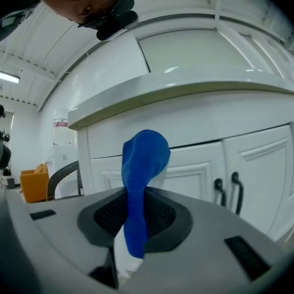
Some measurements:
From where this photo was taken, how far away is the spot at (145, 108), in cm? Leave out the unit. 16.2
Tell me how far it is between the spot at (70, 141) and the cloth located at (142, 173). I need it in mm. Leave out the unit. 1145
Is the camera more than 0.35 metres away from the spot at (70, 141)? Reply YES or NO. YES.
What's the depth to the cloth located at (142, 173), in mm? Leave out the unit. 99
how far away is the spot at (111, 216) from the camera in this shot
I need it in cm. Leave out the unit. 6.4
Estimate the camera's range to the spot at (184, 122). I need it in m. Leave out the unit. 0.146
